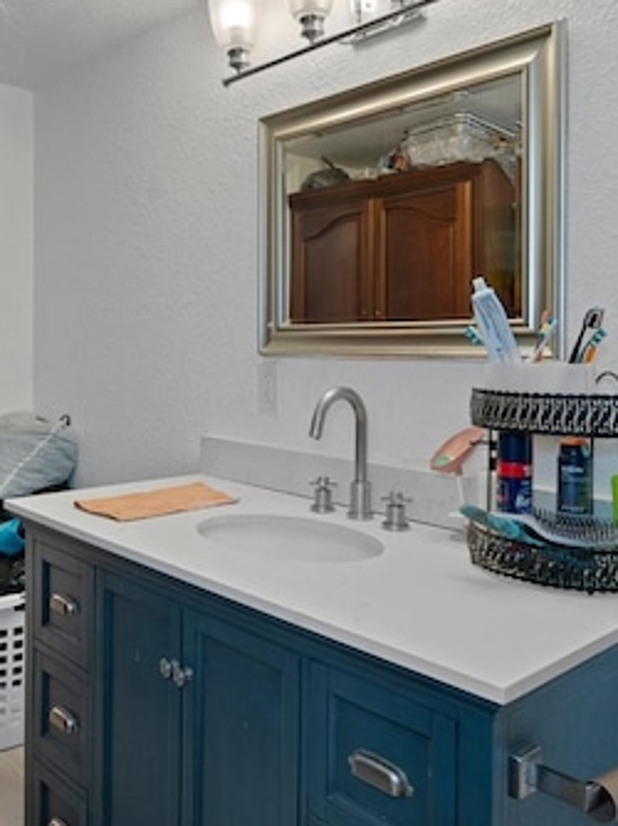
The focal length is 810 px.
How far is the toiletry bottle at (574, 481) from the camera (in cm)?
122.9
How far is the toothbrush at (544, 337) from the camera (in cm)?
134.5
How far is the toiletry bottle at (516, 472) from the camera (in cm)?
127.4
